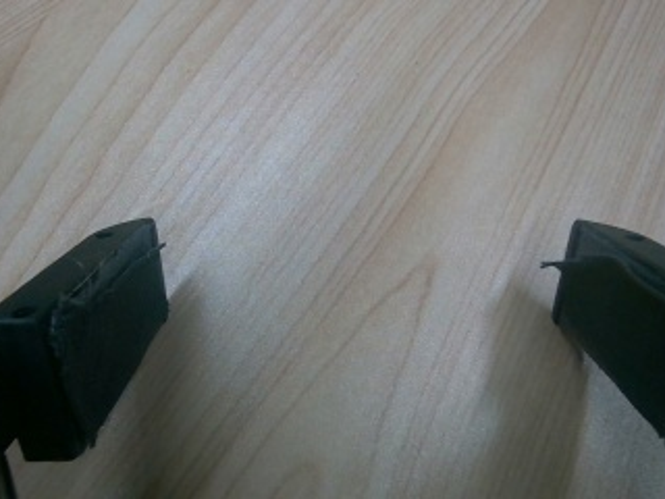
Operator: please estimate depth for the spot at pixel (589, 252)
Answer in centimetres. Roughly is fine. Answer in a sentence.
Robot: The spot at pixel (589, 252) has a depth from the camera of 8 centimetres.
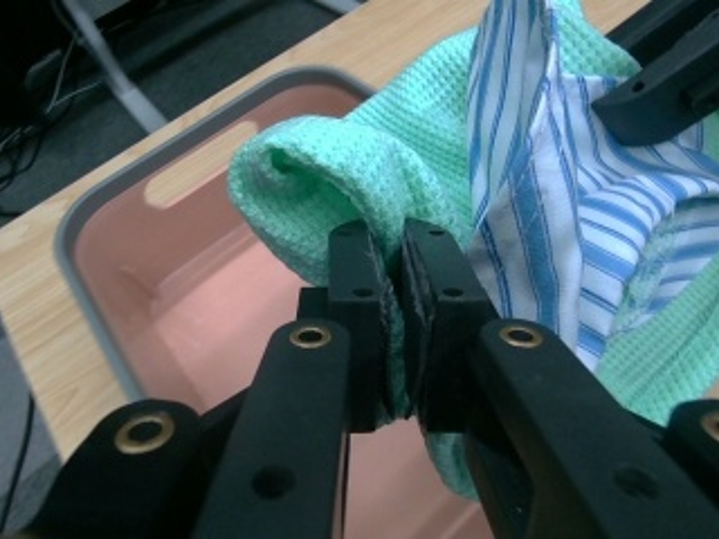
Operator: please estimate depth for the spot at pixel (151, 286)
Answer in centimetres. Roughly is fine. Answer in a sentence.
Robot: The spot at pixel (151, 286) has a depth from the camera of 33 centimetres.
